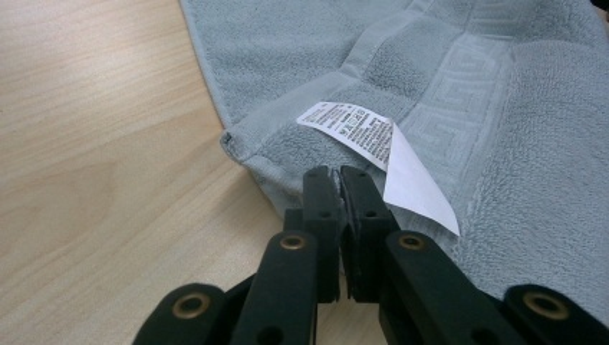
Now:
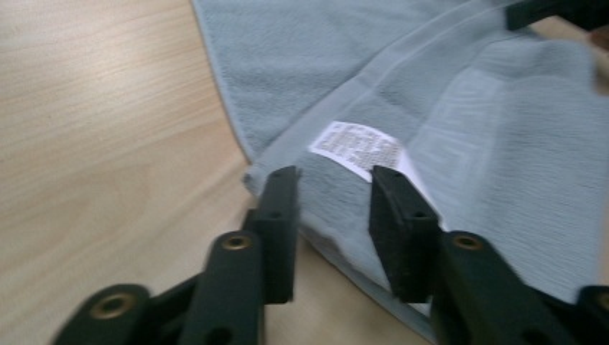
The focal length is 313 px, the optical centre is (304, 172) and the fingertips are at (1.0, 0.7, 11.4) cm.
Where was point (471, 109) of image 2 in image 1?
[470, 84]
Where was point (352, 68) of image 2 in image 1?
[347, 45]
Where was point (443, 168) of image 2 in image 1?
[437, 148]
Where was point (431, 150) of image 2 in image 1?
[425, 129]
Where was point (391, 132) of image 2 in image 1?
[382, 113]
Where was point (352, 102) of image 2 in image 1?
[338, 88]
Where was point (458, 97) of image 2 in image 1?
[456, 69]
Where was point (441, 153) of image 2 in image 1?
[436, 132]
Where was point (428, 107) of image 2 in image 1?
[423, 82]
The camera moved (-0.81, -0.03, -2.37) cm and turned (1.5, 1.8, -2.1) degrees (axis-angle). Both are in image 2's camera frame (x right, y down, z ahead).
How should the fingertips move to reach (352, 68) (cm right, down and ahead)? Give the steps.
Match in image 1: (347, 45)
Lens distortion: small
Corrected for the turn = (347, 45) rotated by (-1.5, -1.8, 2.1) degrees = (341, 56)
Shift in y = 56 − 68 = -12 px
Pixels from centre = 56 − 172 = -116 px
Depth = (focal length × move down − pixels from centre × move ahead) ÷ shift = (313 × (-0.03) − (-116) × (-2.37)) ÷ (-12) = (-9.39 − 274.92) ÷ (-12) = -284.31 ÷ (-12) = 23.7 cm
Right of the camera = (x − centre x) × depth ÷ focal length = (352 − 304) × 23.7 ÷ 313 = 3.6 cm
Down from the camera = (y − centre y) × depth ÷ focal length = (68 − 172) × 23.7 ÷ 313 = -7.9 cm
Offset = (right, down, depth) − fingertips = (3.6, -7.9, 23.7) − (1.0, 0.7, 11.4) = (2.6, -8.6, 12.3) cm
Is that point where the fingertips would close? no
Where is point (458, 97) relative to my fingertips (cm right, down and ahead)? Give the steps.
Match in image 1: (456, 69)
Lens distortion: too large to triangulate
Estimated depth ≈ 23.6 cm
Right of the camera ≈ 11.7 cm
Down from the camera ≈ -5.8 cm
Offset = (right, down, depth) − fingertips = (11.7, -5.8, 23.6) − (1.0, 0.7, 11.4) = (10.7, -6.5, 12.2) cm
Is that point where the fingertips would close? no
